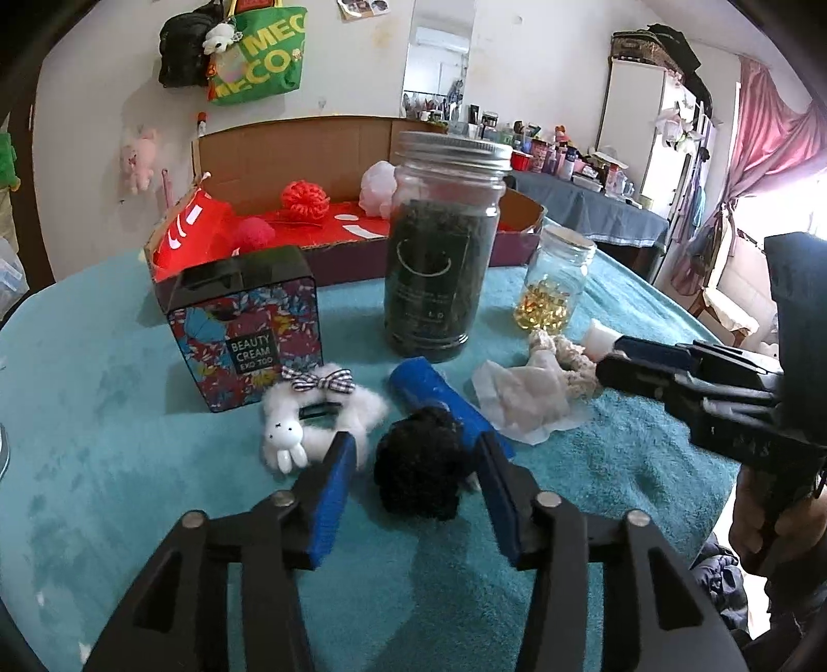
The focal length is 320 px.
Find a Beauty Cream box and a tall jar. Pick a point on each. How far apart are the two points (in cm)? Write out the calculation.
Beauty Cream box: pixel (248, 331), depth ~ 12.6 cm
Tall jar: pixel (442, 248), depth ~ 14.4 cm
Difference across the image ~ 9.5 cm
Depth difference = 14.4 - 12.6 = 1.8 cm
Distance = sqrt(difference across the image**2 + depth difference**2) = sqrt(9.5**2 + 1.8**2) = 9.7 cm
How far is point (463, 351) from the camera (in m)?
0.202
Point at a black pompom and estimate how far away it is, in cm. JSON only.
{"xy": [420, 468], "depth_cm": 11.0}
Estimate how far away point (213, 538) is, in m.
0.060
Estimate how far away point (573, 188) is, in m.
0.886
